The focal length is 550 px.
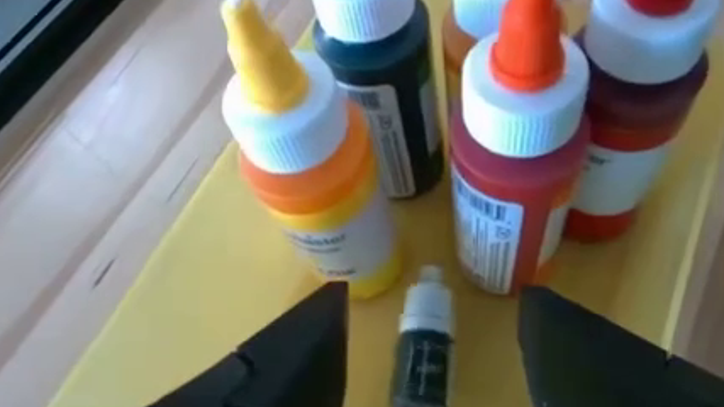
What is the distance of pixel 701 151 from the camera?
206 mm

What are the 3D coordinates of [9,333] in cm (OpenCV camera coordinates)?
(-14.4, 5.3, 23.1)

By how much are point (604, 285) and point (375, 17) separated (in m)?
0.120

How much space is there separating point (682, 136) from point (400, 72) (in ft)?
0.416

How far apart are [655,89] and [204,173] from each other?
0.616 ft

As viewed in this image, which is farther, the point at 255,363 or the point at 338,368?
the point at 338,368

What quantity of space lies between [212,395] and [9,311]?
21.9 centimetres

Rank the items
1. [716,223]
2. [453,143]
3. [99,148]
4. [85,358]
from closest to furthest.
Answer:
1. [453,143]
2. [716,223]
3. [85,358]
4. [99,148]

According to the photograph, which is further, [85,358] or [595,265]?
[85,358]

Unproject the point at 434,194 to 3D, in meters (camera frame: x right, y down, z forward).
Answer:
(0.029, -0.004, 0.217)

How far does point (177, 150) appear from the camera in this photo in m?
0.262

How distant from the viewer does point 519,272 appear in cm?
17.6

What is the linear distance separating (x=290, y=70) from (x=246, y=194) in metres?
0.122

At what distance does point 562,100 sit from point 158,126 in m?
0.209

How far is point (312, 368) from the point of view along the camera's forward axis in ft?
0.240

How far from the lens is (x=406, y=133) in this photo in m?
0.183

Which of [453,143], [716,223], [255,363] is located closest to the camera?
[255,363]

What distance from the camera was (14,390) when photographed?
0.217 meters

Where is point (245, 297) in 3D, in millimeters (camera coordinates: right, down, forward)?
(-44, 36, 213)

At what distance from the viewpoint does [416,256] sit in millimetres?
206

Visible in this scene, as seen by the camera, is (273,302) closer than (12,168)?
Yes

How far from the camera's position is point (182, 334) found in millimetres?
212

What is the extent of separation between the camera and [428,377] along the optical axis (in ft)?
0.539
